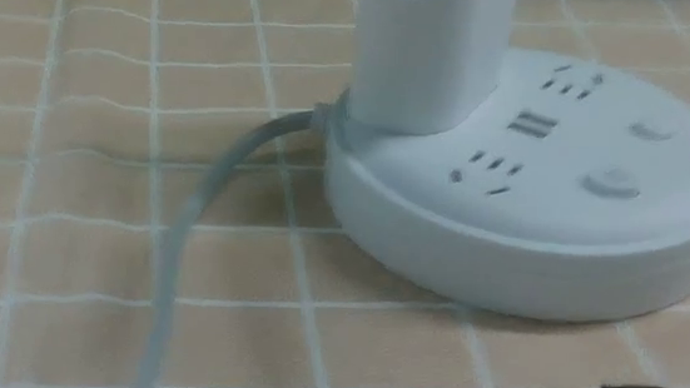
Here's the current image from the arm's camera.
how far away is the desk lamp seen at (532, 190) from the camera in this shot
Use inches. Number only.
14.5
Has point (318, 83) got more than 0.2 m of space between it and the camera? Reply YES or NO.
YES
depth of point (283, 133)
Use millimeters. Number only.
440
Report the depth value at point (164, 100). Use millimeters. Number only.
454
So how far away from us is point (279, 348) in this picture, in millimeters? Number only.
342
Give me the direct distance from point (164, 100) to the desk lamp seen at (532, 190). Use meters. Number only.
0.161
